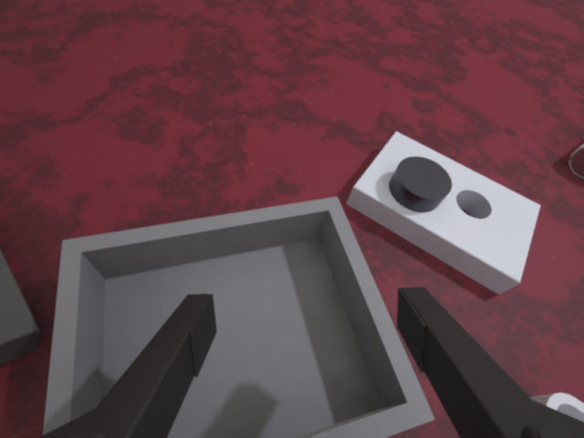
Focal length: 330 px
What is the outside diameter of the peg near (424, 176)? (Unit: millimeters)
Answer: 31 millimetres
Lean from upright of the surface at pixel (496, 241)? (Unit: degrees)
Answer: 90°
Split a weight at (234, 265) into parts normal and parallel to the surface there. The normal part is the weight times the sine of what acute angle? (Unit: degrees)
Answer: 90°
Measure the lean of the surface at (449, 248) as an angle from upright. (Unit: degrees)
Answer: 1°
